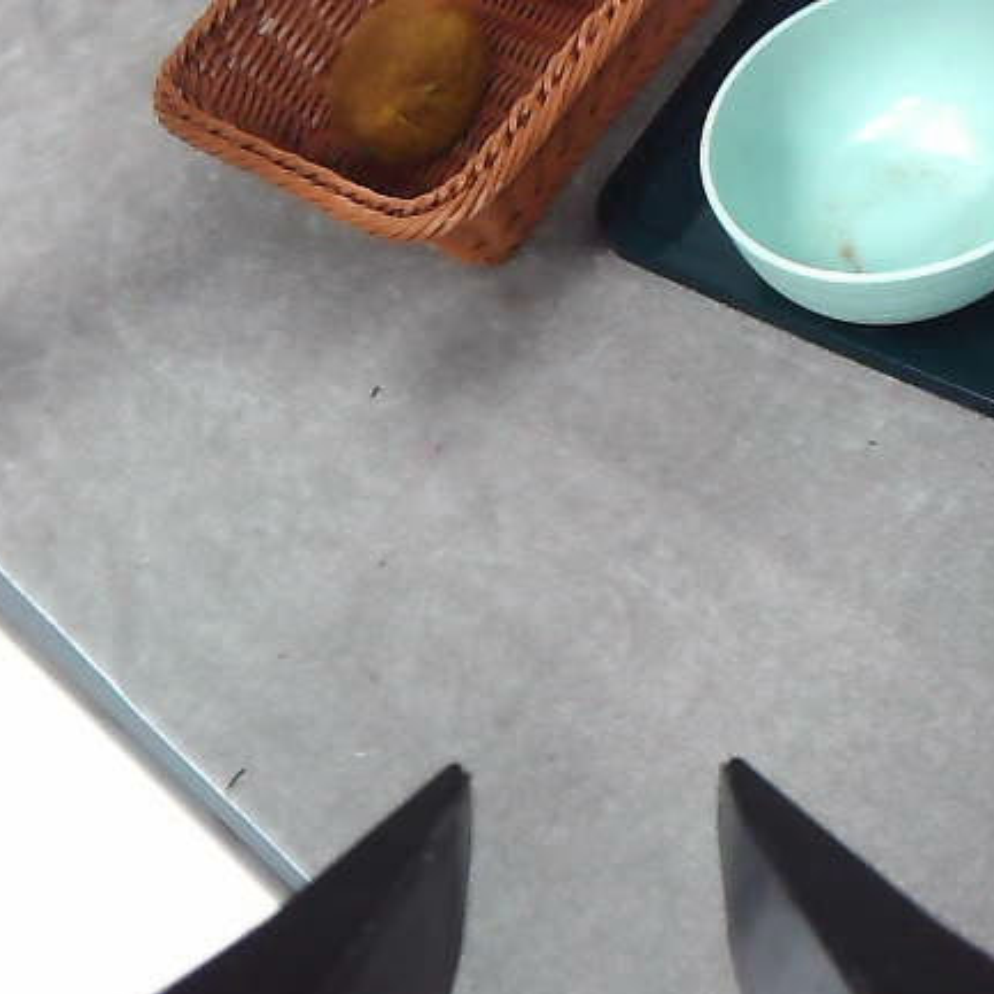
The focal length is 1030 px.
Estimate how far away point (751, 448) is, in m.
0.359
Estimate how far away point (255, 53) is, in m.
0.467
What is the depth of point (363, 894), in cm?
9.0
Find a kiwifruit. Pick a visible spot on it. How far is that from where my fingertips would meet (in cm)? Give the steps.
Where the fingertips would meet: pixel (597, 796), depth ~ 12.3 cm
Kiwifruit: pixel (414, 76), depth ~ 41.1 cm
Forward = object depth - fingertip depth = 41.1 - 12.3 = 28.8 cm
Right of the fingertips ~ -7.0 cm
Down from the fingertips ~ -21.6 cm
Straight-line distance = sqrt(forward**2 + right**2 + down**2) = sqrt(28.8**2 + (-7.0)**2 + (-21.6)**2) = 36.7 cm
